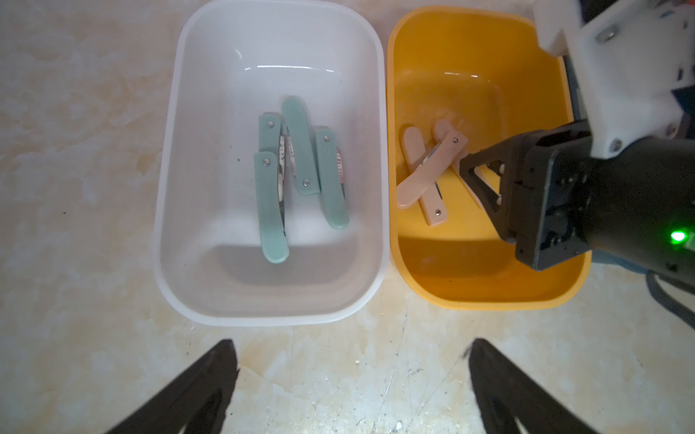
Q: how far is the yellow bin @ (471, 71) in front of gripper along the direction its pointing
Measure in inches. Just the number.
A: 9.9
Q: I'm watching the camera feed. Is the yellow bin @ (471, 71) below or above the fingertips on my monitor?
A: above
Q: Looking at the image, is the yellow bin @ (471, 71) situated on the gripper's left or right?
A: right
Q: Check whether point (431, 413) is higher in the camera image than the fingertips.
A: no
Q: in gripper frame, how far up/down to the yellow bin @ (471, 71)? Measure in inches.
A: 3.9 up
